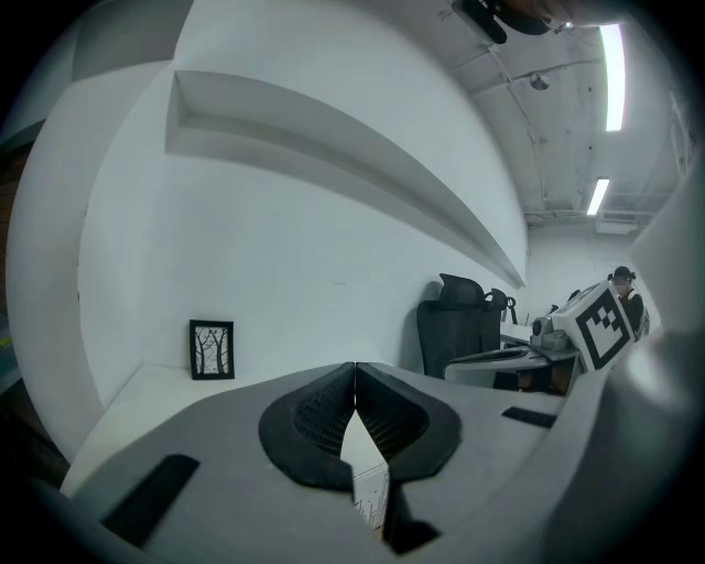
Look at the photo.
<question>Need depth of point (x=312, y=350) from the camera. [mm] Answer in JSON.</question>
<answer>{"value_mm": 494}</answer>
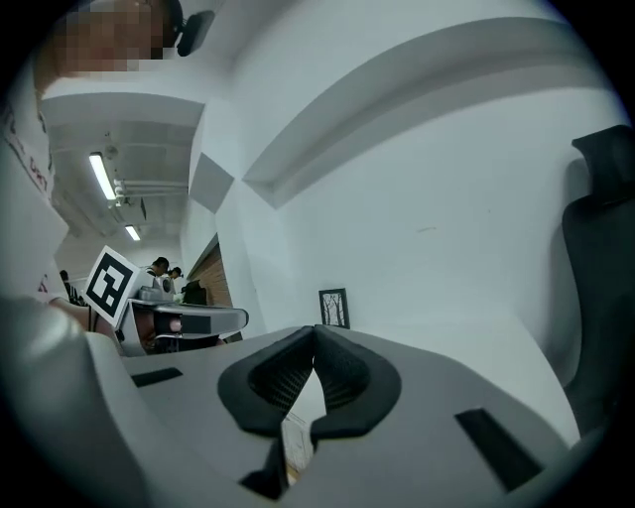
<question>Need depth of point (x=287, y=128) from the camera. [mm] Answer in JSON.</question>
<answer>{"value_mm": 414}</answer>
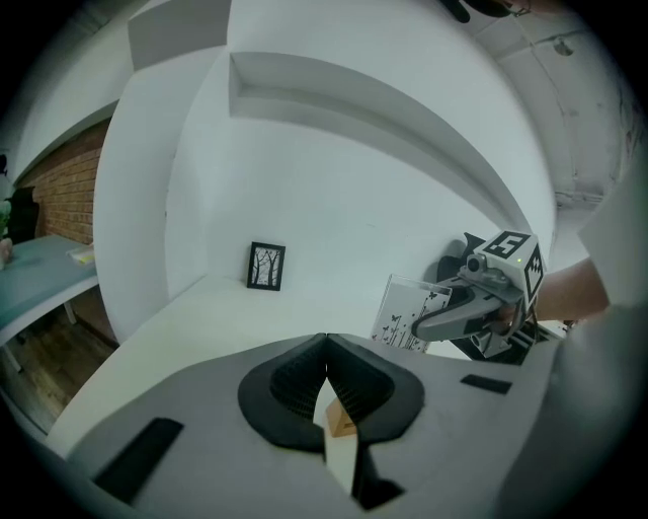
<question>Need depth of point (x=451, y=298) from the camera. [mm] Answer in JSON.</question>
<answer>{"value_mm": 165}</answer>
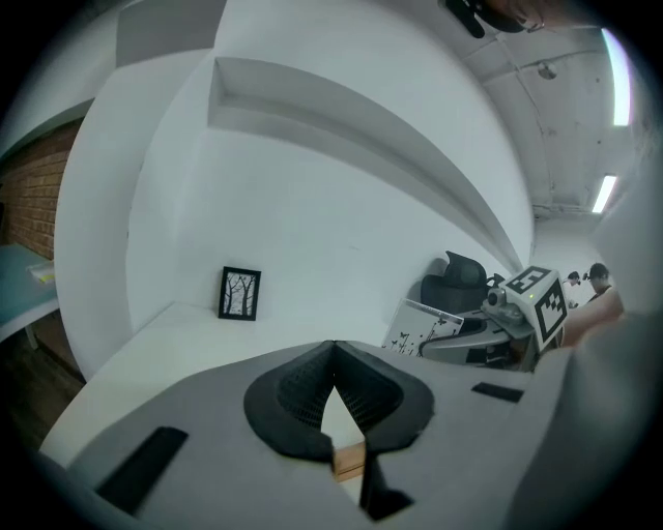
<question>Need depth of point (x=252, y=185) from the camera. [mm] Answer in JSON.</question>
<answer>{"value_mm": 407}</answer>
